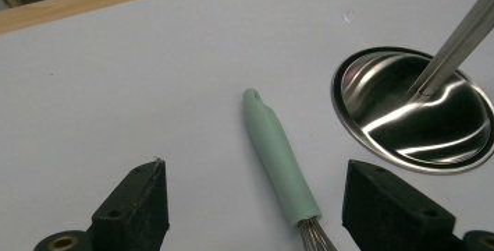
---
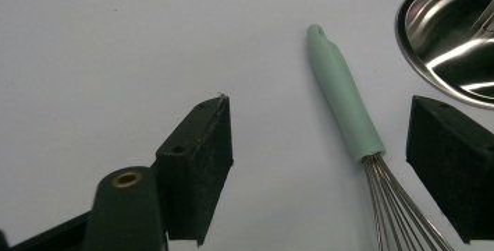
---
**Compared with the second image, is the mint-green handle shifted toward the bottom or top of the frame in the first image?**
Bottom.

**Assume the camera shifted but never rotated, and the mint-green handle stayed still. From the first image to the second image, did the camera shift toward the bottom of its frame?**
Yes.

